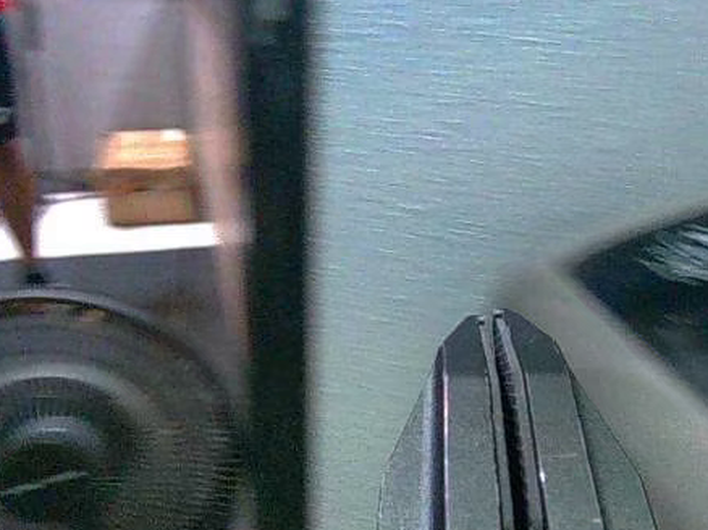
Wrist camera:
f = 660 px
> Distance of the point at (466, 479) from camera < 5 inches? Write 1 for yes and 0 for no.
1
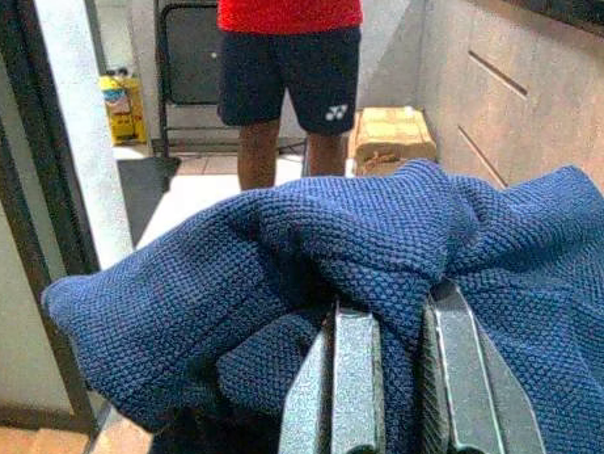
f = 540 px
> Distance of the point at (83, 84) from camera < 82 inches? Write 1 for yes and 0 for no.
1
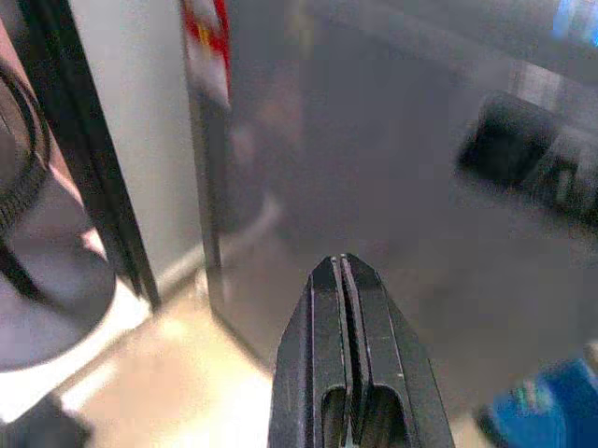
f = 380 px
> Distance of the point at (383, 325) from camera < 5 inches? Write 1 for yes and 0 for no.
1
